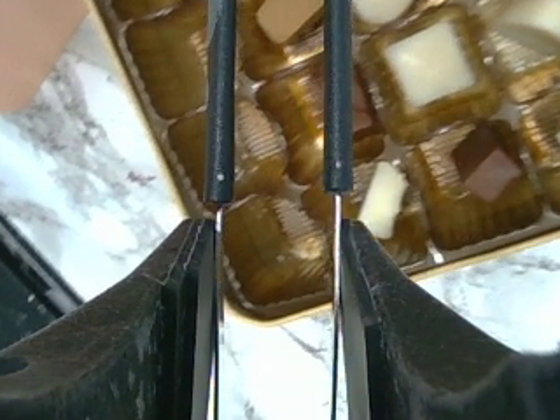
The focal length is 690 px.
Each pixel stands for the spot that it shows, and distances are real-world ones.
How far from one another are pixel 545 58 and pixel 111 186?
21.6 centimetres

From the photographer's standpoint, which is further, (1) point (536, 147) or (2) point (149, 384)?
(1) point (536, 147)

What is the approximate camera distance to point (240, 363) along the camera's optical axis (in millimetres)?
358

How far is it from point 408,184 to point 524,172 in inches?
1.83

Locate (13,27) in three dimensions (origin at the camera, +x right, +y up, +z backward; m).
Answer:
(-0.111, 0.077, -0.284)

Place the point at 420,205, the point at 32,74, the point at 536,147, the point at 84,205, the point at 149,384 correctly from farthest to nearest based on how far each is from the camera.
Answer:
the point at 84,205 > the point at 32,74 > the point at 420,205 > the point at 536,147 > the point at 149,384

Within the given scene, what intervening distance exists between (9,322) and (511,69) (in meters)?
0.302

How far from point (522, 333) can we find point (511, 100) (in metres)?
0.115

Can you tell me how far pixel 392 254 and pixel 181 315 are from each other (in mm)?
185

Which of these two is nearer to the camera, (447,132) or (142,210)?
(447,132)

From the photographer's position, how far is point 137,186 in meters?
0.348

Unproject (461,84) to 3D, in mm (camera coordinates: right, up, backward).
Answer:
(71, 49, -263)

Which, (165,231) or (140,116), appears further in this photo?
(165,231)

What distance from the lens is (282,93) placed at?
275 millimetres

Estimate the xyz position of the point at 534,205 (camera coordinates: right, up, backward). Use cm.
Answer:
(9.3, 0.2, -24.7)

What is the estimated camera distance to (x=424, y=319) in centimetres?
9.1

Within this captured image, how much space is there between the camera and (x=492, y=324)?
0.313m

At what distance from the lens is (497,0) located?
0.793 ft

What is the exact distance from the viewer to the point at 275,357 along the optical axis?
0.352 meters

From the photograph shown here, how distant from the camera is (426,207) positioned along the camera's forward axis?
0.266 meters

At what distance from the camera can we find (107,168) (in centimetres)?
35.0

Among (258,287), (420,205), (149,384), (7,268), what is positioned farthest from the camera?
(7,268)

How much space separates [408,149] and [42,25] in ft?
0.559
